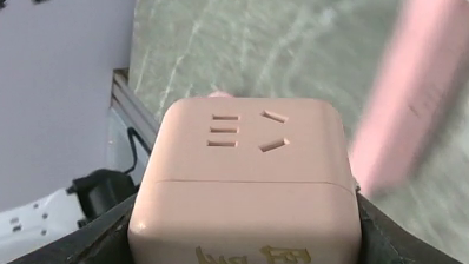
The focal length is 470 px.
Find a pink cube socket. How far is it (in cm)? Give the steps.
Pixel: (248, 215)
Edges: (130, 223), (360, 226)
Size in pixels = √((360 − 130)² + (226 − 223)²) = 230 px
Real size ≈ 5.5 cm
Distance = focal length × real size / size in pixels = 470 × 5.5 / 230 = 11.2 cm
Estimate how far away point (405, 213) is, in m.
0.35
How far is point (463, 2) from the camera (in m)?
0.26
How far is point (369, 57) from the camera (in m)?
0.36
